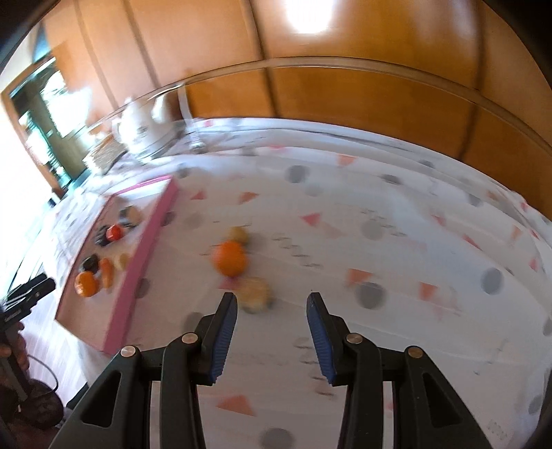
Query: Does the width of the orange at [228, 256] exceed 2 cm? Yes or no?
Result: yes
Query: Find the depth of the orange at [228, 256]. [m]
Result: 0.22
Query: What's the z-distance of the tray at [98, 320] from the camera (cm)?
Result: 22
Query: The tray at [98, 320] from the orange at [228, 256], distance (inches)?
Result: 9
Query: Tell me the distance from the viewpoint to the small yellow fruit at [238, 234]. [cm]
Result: 25
